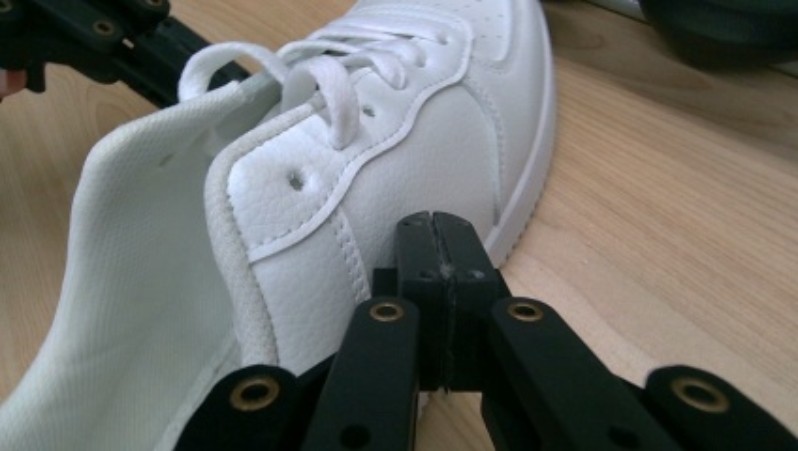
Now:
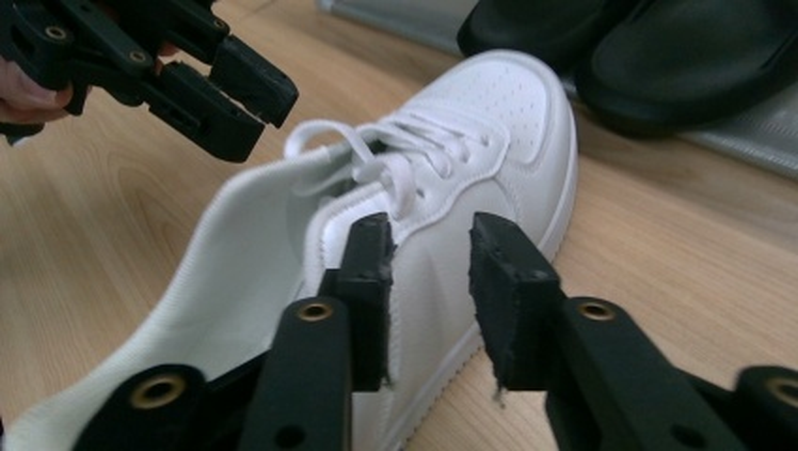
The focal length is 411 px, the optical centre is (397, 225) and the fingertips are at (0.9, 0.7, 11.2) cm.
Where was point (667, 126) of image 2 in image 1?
[764, 52]
